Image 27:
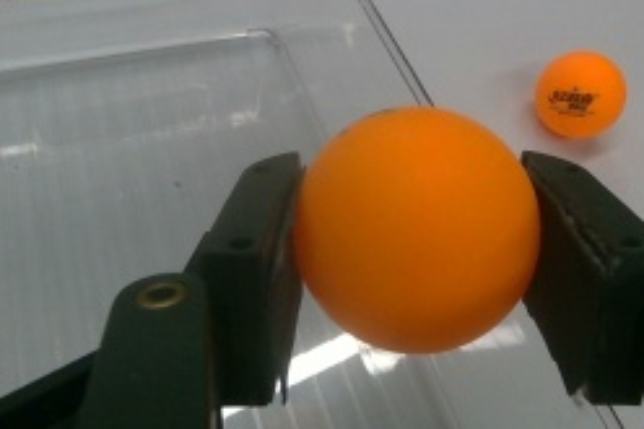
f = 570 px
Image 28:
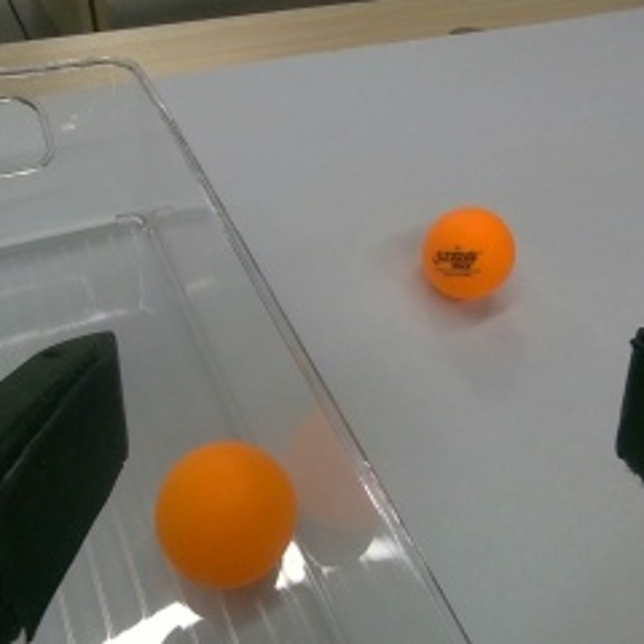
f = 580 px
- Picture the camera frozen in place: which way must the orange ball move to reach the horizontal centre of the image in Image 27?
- left
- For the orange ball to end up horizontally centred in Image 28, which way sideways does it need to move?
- right
